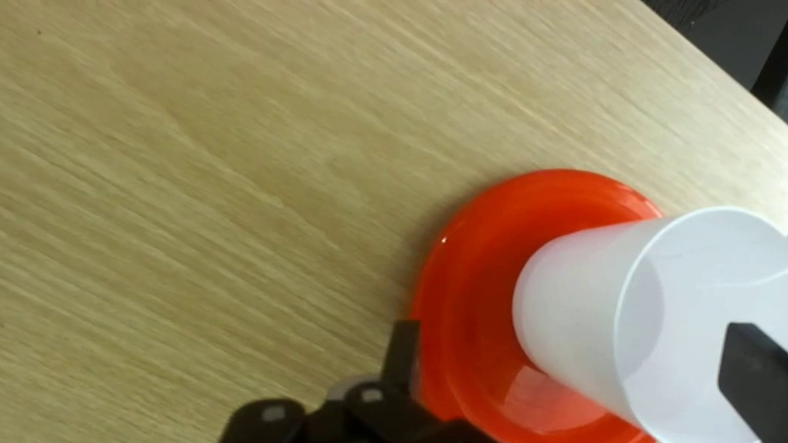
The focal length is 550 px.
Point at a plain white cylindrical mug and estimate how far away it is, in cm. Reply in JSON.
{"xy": [668, 274], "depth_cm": 22.6}
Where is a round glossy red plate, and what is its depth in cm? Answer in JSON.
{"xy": [483, 386], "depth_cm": 22.1}
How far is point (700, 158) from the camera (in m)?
0.260
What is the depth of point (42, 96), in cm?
18.3
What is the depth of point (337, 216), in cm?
21.3
